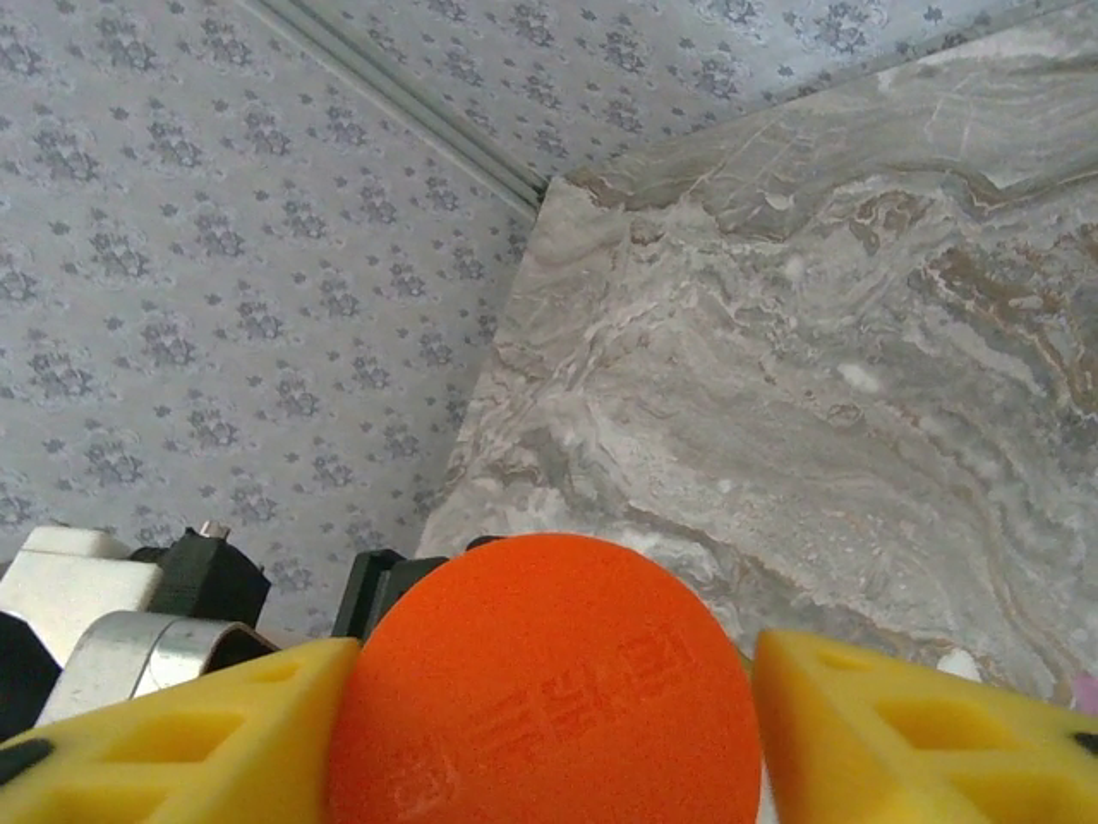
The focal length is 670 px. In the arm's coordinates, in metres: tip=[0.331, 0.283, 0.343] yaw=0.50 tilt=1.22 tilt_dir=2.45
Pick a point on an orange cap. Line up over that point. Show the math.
Orange cap: at (546, 682)
Where the gripper would land: (558, 666)
Gap right in the picture: about 0.008 m
Gap up in the picture: about -0.006 m
Picture right, in the arm's axes = (cos(yaw), sin(yaw)) = (cos(0.50), sin(0.50)) = (0.878, 0.479)
Picture up, in the arm's axes = (-sin(yaw), cos(yaw)) = (-0.479, 0.878)
Move = gap right * picture right + gap up * picture up = 0.008 * (0.878, 0.479) + (-0.006) * (-0.479, 0.878) = (0.010, -0.001) m
Goal = tip + move = (0.331, 0.283) + (0.010, -0.001) = (0.341, 0.282) m
Length of the move = sqrt(0.010^2 + (-0.001)^2) = 0.010 m
Already lined up (within 0.02 m)? 0.010 < 0.02, so yes
